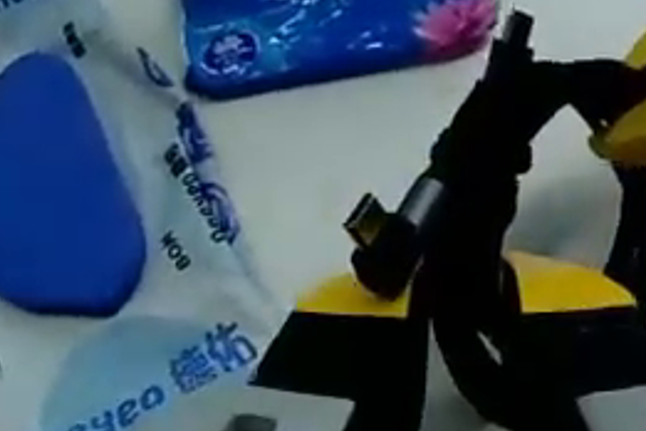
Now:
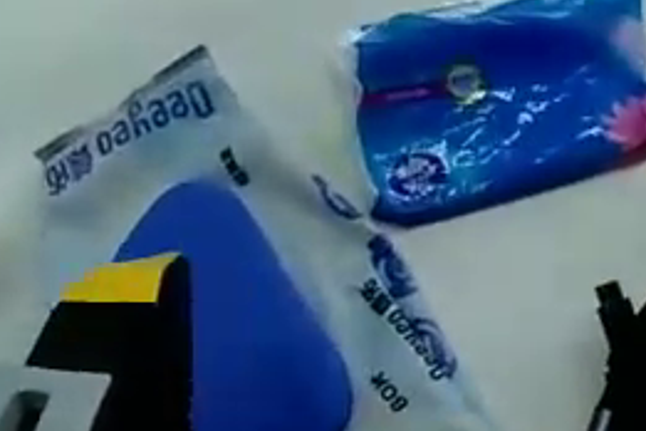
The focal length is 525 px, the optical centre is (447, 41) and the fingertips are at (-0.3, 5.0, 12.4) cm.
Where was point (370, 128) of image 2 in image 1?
[194, 7]
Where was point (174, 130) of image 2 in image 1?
[28, 5]
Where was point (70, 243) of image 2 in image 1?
out of view
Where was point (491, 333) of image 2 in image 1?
[278, 201]
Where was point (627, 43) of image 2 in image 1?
out of view
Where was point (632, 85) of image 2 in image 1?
out of view
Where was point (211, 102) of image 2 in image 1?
out of view
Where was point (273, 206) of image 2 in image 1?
[101, 76]
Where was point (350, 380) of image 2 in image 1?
[144, 238]
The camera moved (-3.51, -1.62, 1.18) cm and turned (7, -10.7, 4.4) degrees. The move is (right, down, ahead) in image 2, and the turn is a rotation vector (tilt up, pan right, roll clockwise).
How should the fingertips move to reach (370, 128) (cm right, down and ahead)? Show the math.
In image 1: (194, 7)
Lens distortion: too large to triangulate
Estimated depth ≈ 19.8 cm
Right of the camera = (x - centre x) * depth / focal length = (370 - 447) * 19.8 / 525 = -2.9 cm
Down from the camera = (y - centre y) * depth / focal length = (128 - 41) * 19.8 / 525 = 3.3 cm
Offset = (right, down, depth) - fingertips = (-2.9, 3.3, 19.8) - (-0.3, 5.0, 12.4) = (-2.6, -1.7, 7.4) cm
Would closing now pinch that exact spot? no
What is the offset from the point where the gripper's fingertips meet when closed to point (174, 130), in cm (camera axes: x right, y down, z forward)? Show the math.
In image 1: (28, 5)
Lens distortion: too large to triangulate
Estimated depth ≈ 19.7 cm
Right of the camera ≈ -11.5 cm
Down from the camera ≈ 3.7 cm
Offset = (right, down, depth) - fingertips = (-11.5, 3.7, 19.7) - (-0.3, 5.0, 12.4) = (-11.2, -1.3, 7.3) cm
Would closing now pinch that exact spot? no
